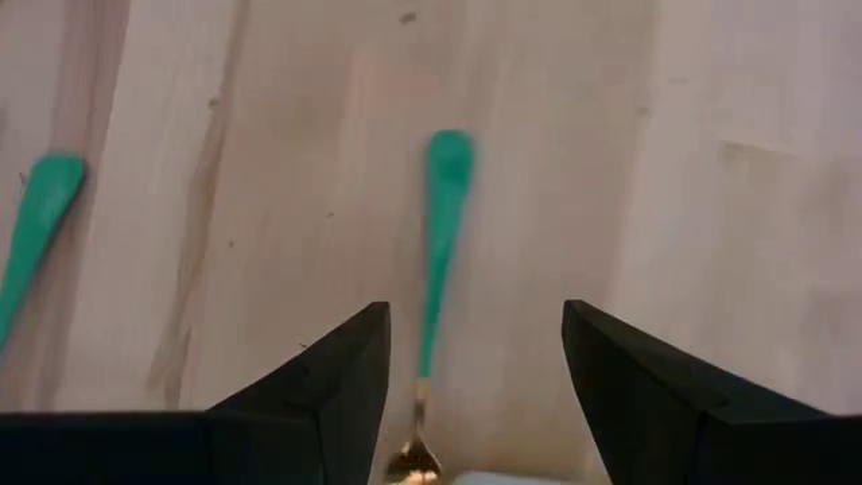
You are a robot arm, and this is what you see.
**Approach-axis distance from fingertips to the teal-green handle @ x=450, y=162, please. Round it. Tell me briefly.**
Roughly 4 in ahead of the tips.

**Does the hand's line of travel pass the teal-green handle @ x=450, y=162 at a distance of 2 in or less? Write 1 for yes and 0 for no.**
1

